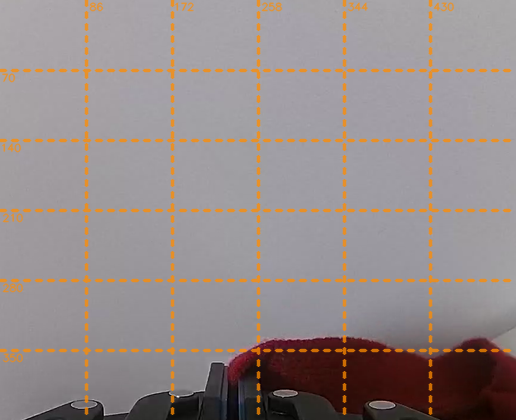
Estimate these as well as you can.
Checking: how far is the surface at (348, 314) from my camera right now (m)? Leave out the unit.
0.276

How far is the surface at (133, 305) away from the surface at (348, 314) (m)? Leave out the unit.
0.144

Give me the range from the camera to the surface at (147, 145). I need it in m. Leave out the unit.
0.229

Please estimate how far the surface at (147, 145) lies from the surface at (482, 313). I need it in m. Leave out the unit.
0.232

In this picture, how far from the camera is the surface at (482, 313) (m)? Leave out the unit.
0.264

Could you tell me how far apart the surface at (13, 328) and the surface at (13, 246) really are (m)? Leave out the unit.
0.095

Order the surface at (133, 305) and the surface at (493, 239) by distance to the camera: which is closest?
surface at (493, 239)

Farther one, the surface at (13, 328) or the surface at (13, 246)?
surface at (13, 328)

